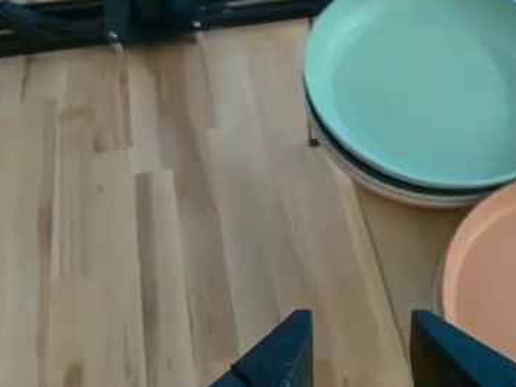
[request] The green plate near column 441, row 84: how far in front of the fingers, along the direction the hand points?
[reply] It's 293 mm.
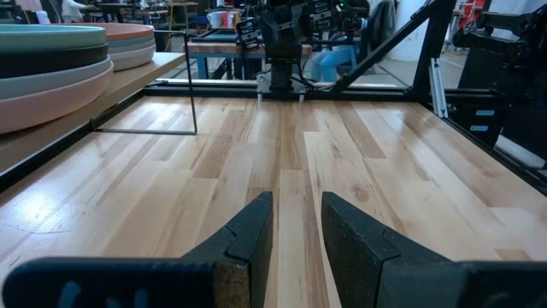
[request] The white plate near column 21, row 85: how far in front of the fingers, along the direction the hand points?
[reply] It's 62 mm.
